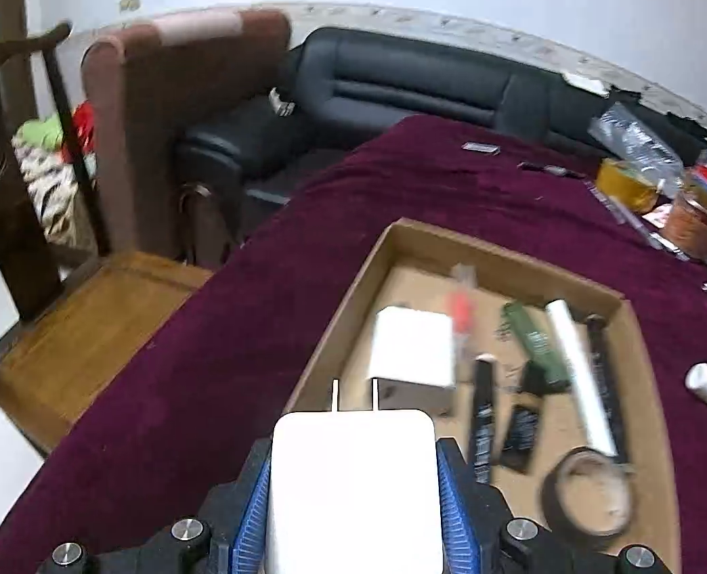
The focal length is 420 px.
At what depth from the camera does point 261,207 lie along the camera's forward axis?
4.129ft

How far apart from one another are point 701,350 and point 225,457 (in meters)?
0.44

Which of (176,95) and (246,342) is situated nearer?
(246,342)

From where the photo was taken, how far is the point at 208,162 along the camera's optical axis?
123.1cm

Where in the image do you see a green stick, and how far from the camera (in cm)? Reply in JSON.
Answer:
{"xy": [535, 338], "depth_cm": 27.0}

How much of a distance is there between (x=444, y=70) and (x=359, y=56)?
326mm

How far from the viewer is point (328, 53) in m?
1.47

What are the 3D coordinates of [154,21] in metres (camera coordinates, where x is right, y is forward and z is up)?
(-0.590, 0.977, 0.836)

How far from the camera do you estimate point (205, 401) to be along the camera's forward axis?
0.21m

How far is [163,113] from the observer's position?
1.15 metres

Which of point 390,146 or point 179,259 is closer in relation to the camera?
point 390,146

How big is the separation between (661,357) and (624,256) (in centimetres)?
17.1

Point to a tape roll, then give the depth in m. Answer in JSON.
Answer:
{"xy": [589, 500], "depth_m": 0.185}

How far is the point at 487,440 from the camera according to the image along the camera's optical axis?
198 millimetres

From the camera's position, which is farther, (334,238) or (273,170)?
(273,170)

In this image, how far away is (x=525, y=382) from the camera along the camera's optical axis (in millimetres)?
229

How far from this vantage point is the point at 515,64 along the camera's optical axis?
136.4cm

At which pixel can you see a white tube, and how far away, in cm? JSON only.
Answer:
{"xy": [579, 375], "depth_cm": 24.8}

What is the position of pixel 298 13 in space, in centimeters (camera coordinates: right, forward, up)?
(-24.2, 161.1, 127.5)

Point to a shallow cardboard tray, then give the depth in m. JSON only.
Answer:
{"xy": [342, 321], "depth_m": 0.245}

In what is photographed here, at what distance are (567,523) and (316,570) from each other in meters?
0.15

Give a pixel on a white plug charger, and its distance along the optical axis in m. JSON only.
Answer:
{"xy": [352, 497], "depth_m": 0.093}

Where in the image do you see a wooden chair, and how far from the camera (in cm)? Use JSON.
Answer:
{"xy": [10, 226], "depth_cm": 53.8}
